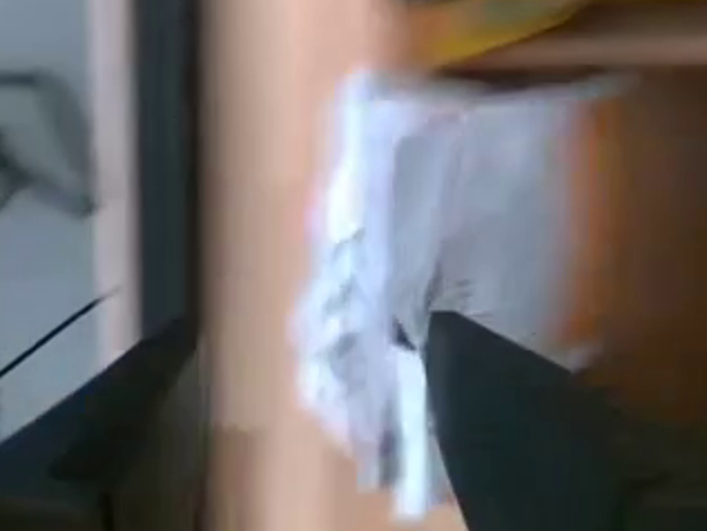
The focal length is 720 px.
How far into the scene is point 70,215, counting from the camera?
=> The camera's distance to point 70,215 comes out to 123.9 cm.
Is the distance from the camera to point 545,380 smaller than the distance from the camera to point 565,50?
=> yes
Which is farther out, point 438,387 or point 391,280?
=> Of point 438,387 and point 391,280, the more distant from the viewpoint is point 391,280.
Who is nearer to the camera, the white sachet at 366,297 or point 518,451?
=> Checking the white sachet at 366,297 against point 518,451, the one with less depth is point 518,451.
